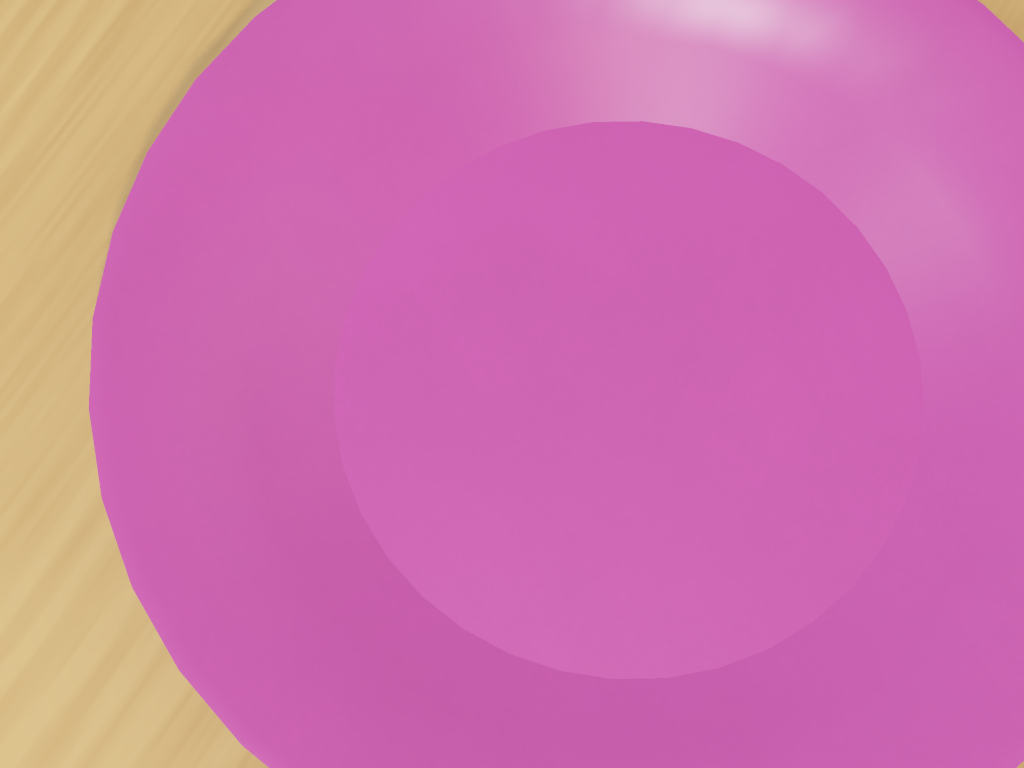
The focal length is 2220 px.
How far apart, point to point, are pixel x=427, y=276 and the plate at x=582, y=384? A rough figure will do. 34 millimeters
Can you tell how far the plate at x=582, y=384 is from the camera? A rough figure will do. 383 millimeters
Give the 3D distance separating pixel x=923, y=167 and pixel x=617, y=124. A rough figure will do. 55 millimeters
